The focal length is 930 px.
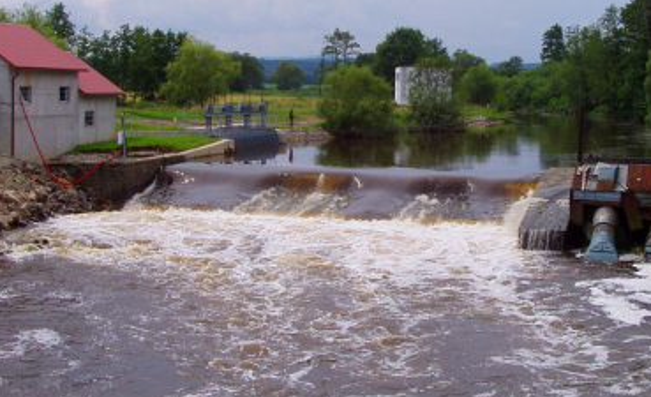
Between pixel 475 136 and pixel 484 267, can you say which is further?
pixel 475 136

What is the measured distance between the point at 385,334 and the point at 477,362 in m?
2.01

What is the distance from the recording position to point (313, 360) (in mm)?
13727

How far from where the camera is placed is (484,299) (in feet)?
55.8

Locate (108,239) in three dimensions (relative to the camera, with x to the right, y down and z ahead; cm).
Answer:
(-528, 101, 2342)

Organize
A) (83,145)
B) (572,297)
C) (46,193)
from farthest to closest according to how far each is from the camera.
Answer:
1. (83,145)
2. (46,193)
3. (572,297)

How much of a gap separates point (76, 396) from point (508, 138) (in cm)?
5149

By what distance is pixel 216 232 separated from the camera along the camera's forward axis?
78.6 feet

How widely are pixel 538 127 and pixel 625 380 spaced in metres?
64.2

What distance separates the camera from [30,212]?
2603 cm

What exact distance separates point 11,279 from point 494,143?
40.7m

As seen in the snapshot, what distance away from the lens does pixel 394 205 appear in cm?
2568

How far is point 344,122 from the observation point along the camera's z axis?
204 ft

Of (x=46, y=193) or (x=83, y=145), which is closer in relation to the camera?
(x=46, y=193)

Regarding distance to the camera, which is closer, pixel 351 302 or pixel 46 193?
pixel 351 302

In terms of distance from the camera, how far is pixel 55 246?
22.8m

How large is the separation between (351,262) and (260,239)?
338 cm

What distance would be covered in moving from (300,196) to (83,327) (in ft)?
39.0

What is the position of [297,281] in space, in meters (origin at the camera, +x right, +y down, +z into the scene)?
(-0.56, 1.66, 18.73)

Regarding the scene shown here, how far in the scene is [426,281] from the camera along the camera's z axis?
18458 millimetres

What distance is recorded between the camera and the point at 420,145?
55.3 metres

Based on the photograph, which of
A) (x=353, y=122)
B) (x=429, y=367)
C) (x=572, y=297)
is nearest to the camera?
(x=429, y=367)

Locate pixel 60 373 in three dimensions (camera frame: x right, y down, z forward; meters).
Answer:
(-3.74, 2.49, 13.56)
